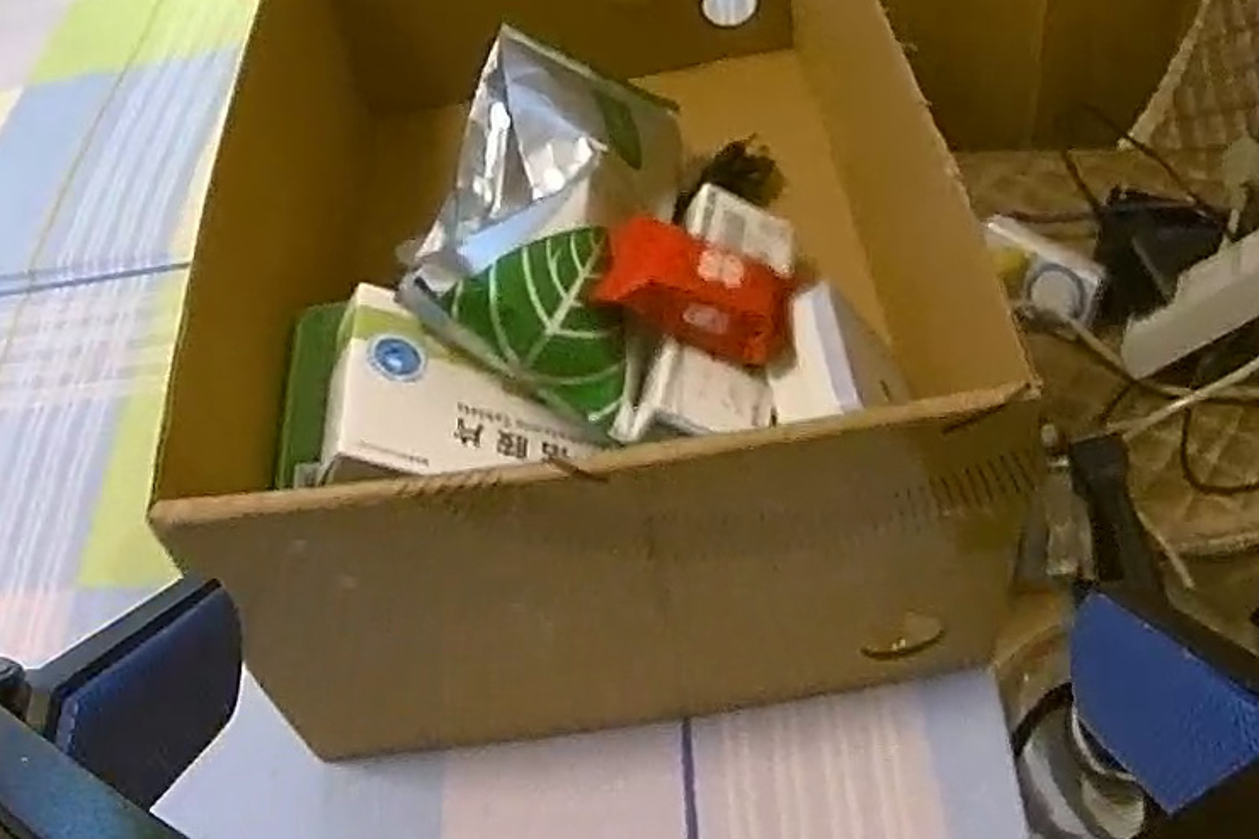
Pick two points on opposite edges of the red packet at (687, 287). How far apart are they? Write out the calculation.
Real size ≈ 5.8 cm
Endpoints: (611, 255), (785, 329)
Apparent size = √((785 − 611)² + (329 − 255)²) = 189 px
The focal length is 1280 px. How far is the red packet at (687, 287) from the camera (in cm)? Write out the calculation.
Distance from the camera = focal length × real size ÷ apparent size = 1280 × 5.8 ÷ 189 = 39.3 cm
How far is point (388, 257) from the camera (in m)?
0.53
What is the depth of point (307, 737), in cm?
35.6
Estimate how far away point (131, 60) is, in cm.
67.6
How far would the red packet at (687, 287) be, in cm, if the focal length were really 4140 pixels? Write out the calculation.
Distance from the camera = focal length × real size ÷ apparent size = 4140 × 5.8 ÷ 189 = 127.0 cm
